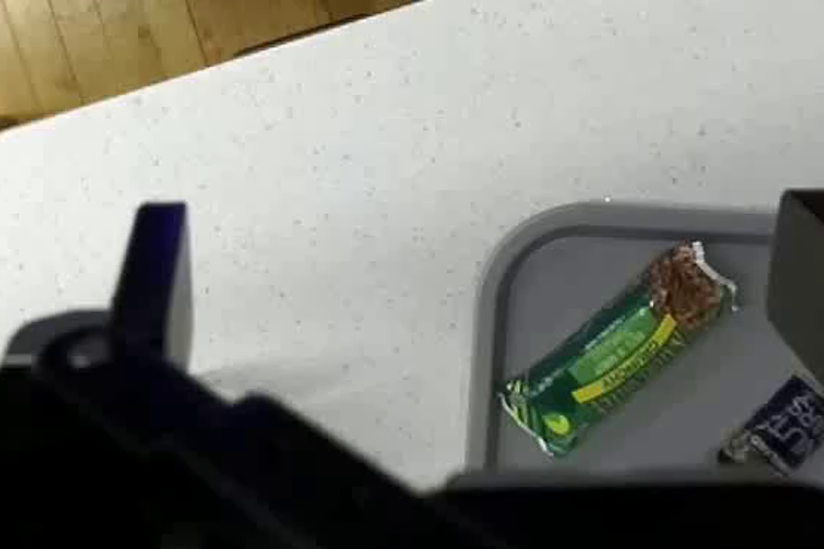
* **the green granola bar_width (millimeters):** 43
* **longest side of the green granola bar (millimeters):** 130
* **the green granola bar at pixel (569, 392) to the gray tray at pixel (582, 247) straight line (millimeters):** 78
